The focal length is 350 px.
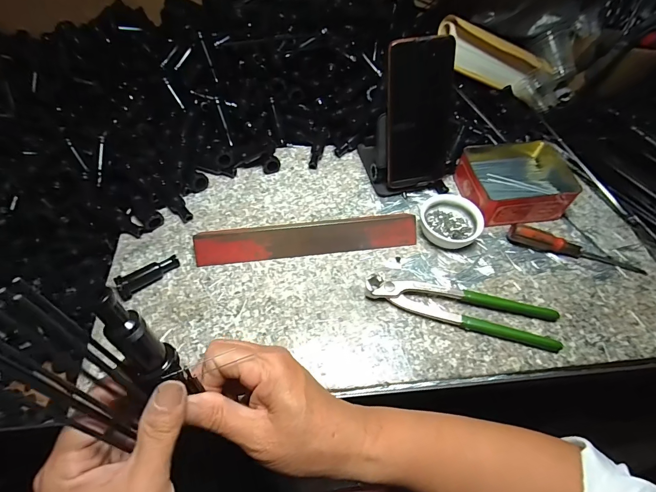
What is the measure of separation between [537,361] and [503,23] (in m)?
0.55

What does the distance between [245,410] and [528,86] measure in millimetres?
645

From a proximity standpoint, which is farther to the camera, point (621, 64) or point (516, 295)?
point (621, 64)

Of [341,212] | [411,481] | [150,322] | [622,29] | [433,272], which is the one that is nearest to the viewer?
[411,481]

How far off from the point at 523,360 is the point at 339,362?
18.3 centimetres

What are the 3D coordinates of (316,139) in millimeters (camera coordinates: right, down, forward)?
(-16, -156, 517)

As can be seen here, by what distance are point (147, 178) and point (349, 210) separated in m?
0.27

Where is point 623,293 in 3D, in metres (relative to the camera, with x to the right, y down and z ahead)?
(0.332, 0.054, 0.397)

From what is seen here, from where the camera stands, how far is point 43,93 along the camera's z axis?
0.51 m

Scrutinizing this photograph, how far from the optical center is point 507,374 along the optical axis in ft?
1.14

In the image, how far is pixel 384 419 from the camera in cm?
24.3

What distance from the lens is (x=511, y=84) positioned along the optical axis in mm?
583

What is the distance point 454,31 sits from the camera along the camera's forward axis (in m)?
0.52

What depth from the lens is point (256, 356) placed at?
225mm

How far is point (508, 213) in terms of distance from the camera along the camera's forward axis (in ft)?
1.44

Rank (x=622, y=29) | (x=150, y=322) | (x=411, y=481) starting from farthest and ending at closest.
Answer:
(x=622, y=29) > (x=150, y=322) > (x=411, y=481)

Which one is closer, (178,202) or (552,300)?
(552,300)

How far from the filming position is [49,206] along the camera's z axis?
0.43 m

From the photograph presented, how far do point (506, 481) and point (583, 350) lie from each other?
186 millimetres

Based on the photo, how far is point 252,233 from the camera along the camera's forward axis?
0.41 meters

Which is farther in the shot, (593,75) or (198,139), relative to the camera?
(593,75)

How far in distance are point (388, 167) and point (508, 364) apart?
261 mm

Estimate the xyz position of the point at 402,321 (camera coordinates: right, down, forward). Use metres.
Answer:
(0.079, 0.080, 0.373)
